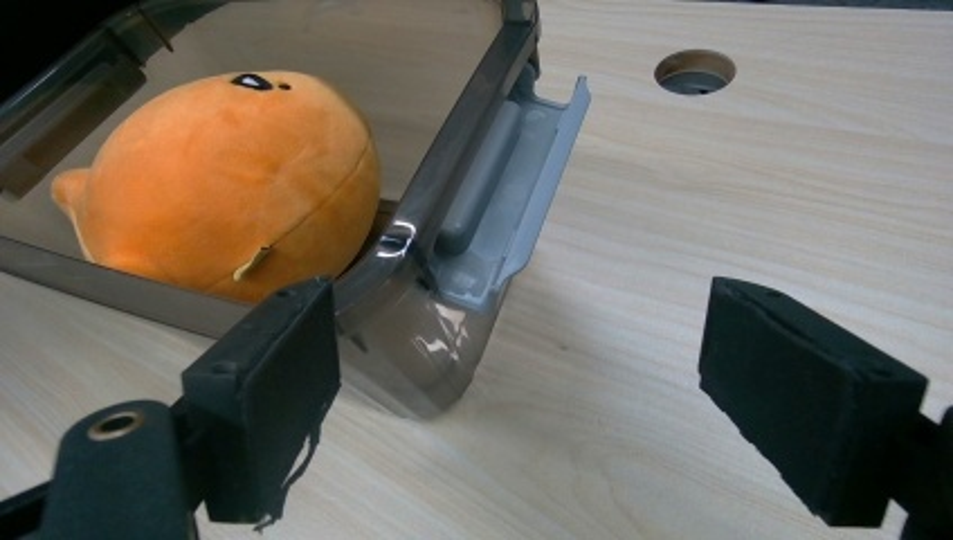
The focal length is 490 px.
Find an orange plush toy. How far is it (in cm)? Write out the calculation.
Pixel: (219, 205)
Opposite edges: (80, 236), (373, 144)
Size in the image = sqrt((373 - 80)^2 + (236 - 144)^2) = 307 px
True size ≈ 13.1 cm
Depth = focal length * true size / size in the image = 490 * 13.1 / 307 = 20.9 cm
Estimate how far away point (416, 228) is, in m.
0.124
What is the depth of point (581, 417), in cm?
21.3
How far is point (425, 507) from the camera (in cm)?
20.6
